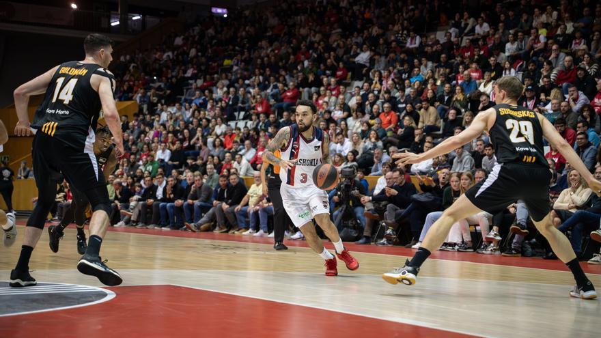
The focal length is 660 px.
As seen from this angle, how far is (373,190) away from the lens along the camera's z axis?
1316cm

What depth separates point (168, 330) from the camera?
343 cm

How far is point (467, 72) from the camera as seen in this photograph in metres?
14.6

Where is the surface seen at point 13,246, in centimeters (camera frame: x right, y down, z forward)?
(-393, 107, 898)

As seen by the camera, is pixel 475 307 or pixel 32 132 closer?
pixel 475 307

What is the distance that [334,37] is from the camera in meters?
21.2

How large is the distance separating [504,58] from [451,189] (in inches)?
207

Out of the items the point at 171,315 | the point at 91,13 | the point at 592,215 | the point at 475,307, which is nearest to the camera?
the point at 171,315

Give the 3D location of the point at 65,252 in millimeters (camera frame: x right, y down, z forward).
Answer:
(-3015, 1077, 8406)

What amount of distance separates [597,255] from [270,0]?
23.2 meters

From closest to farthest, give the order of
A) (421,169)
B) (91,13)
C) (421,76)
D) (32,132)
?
(32,132) → (421,169) → (421,76) → (91,13)

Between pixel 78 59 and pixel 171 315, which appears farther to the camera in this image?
pixel 78 59

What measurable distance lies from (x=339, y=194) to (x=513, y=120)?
758cm

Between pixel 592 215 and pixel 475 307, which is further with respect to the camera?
pixel 592 215

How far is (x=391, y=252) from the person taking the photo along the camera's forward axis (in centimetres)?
1030

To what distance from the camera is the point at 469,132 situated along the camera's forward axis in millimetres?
5266

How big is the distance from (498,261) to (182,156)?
39.3ft

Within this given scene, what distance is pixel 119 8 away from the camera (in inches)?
1211

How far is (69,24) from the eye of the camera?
1126 inches

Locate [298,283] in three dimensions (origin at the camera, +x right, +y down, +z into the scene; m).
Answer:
(-0.02, 1.02, 5.81)

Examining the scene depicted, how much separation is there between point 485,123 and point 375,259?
397 centimetres

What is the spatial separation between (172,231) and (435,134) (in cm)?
672

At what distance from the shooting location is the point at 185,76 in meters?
25.7
